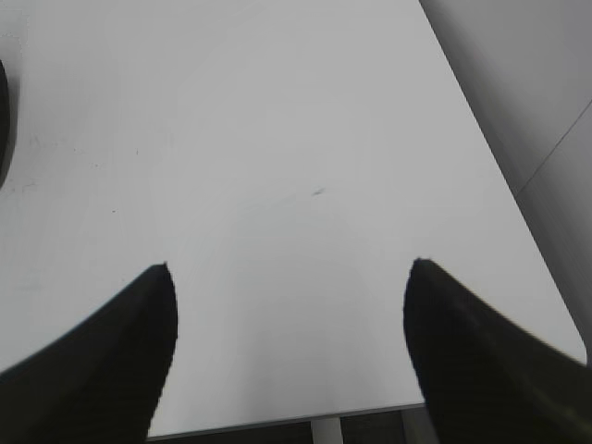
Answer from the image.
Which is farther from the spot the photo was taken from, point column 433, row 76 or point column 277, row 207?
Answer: point column 433, row 76
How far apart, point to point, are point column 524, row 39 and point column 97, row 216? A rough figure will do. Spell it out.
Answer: forty-two centimetres
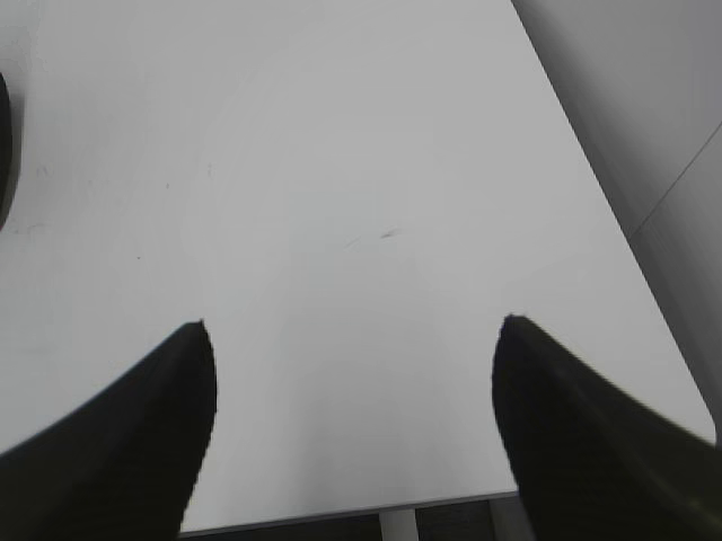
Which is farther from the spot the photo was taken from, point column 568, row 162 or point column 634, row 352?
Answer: point column 568, row 162
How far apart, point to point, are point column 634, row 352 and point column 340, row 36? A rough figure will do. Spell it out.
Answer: thirty-six centimetres
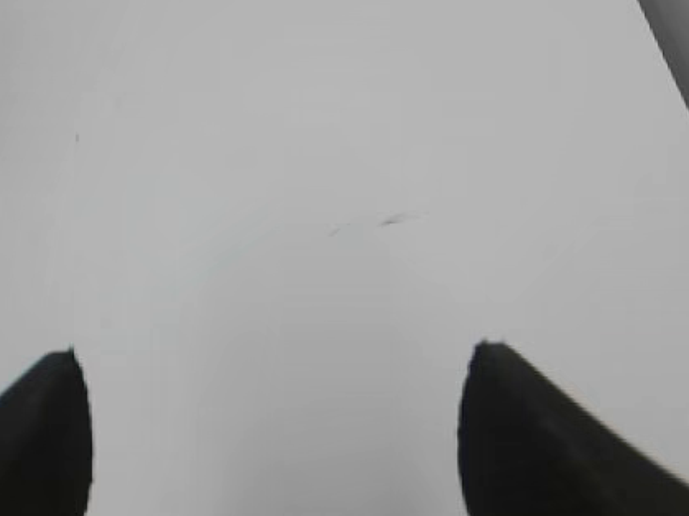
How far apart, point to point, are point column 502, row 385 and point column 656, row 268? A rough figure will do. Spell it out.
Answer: thirty-one centimetres
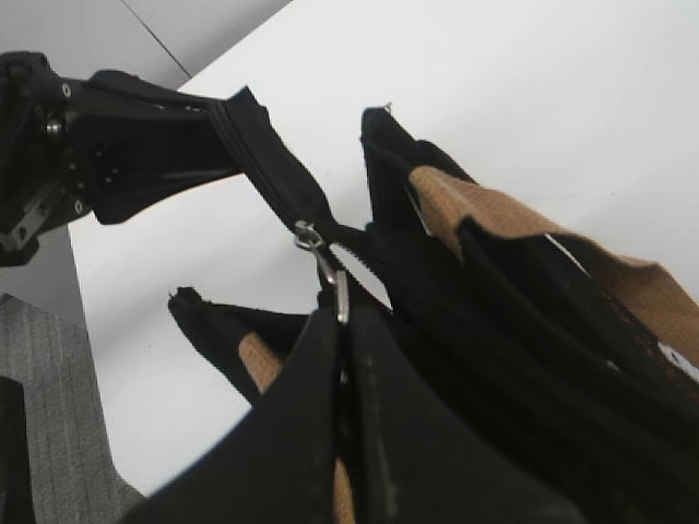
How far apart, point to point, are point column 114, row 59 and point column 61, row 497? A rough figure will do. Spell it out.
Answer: one hundred eleven centimetres
